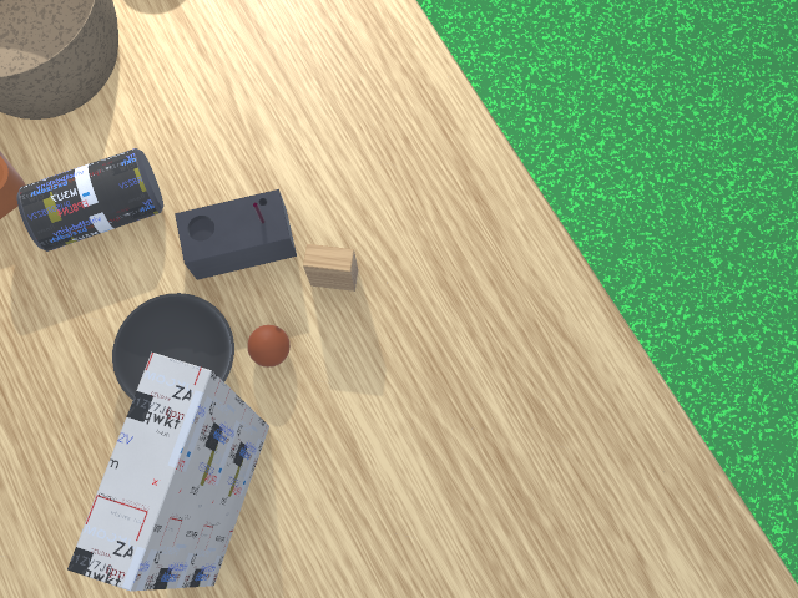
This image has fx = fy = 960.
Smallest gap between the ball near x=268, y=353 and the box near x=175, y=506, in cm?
4.9 cm
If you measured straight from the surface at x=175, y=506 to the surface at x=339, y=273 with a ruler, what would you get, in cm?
29.4 cm
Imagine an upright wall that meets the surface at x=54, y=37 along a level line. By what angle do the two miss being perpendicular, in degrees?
0 degrees
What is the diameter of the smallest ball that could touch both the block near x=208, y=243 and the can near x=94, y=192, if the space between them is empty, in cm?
2.4 cm
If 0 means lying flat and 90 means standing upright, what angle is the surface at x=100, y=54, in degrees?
84 degrees
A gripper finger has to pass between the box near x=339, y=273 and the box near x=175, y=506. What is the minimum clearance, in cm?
14.1 cm
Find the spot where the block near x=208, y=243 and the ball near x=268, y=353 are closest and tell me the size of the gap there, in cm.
6.7 cm
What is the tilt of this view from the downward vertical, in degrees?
16 degrees
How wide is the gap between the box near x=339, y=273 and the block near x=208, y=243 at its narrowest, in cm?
1.9 cm
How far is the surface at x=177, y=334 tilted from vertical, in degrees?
89 degrees
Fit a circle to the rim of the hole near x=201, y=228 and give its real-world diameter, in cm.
2.6 cm
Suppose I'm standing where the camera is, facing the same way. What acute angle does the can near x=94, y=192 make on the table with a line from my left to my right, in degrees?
20 degrees
